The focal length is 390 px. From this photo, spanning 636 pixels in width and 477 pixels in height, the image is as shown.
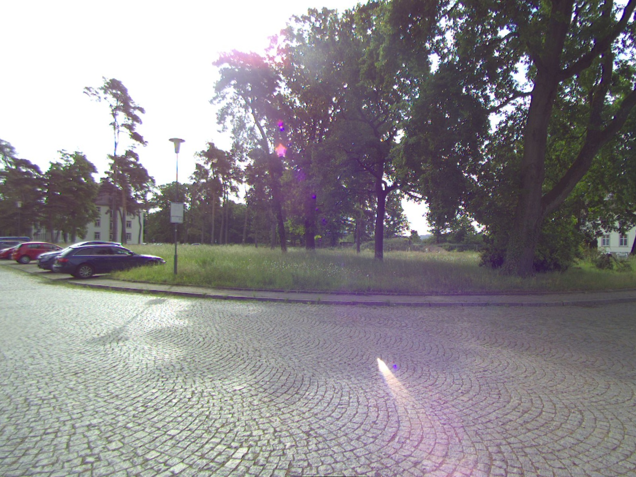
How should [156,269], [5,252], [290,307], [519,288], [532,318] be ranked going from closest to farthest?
[532,318], [290,307], [519,288], [156,269], [5,252]

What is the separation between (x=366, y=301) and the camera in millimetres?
10943

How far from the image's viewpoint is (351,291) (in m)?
12.4

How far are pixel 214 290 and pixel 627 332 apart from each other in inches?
410

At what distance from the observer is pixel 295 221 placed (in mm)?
44996

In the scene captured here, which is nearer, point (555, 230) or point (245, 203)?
point (555, 230)

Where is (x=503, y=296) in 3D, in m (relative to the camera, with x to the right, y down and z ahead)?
(5.68, 1.69, 11.71)

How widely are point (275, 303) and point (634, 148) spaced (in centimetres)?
2003

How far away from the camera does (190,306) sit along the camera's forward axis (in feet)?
30.4

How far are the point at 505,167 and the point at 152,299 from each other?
14.2 meters

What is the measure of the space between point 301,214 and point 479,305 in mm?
32156

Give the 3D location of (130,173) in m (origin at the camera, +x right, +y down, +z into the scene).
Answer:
(-34.01, -11.30, 72.62)

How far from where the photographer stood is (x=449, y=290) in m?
12.6

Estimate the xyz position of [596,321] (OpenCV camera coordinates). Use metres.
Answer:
(5.73, 1.65, 7.81)

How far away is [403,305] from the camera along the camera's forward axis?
33.3 ft

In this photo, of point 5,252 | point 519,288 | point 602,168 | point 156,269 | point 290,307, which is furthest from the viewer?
point 5,252

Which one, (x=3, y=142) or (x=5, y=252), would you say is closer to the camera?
(x=5, y=252)

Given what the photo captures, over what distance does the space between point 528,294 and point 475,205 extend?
817cm

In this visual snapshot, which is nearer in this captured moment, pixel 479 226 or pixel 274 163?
pixel 479 226

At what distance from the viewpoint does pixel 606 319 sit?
811 cm

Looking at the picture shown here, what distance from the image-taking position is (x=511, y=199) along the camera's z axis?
1871 centimetres

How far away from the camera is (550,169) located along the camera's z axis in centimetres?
2053

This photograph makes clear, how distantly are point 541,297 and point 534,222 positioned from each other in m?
5.86
